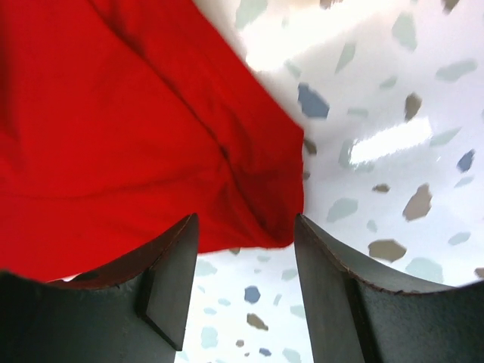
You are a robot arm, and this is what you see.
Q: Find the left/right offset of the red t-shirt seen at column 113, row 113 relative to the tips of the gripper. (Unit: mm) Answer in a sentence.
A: Laterally, the red t-shirt seen at column 113, row 113 lies away from the gripper tips by 79 millimetres left.
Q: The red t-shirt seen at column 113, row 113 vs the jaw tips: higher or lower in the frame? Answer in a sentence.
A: In the frame, the red t-shirt seen at column 113, row 113 appears higher than the jaw tips.
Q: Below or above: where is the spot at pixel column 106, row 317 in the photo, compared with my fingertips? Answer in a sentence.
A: In the photo, the spot at pixel column 106, row 317 is below the fingertips.
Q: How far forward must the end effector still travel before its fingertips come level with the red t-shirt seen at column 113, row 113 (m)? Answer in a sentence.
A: In the gripper's forward direction, the gap from the tips to the red t-shirt seen at column 113, row 113 measures 0.065 metres.
